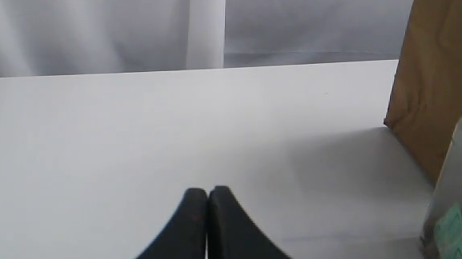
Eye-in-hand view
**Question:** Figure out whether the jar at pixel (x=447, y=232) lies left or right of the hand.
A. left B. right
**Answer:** B

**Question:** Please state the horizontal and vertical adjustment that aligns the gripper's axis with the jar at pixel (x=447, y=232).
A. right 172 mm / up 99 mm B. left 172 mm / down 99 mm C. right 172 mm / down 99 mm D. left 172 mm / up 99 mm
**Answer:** C

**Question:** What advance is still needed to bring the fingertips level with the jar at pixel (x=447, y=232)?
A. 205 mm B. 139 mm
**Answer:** B

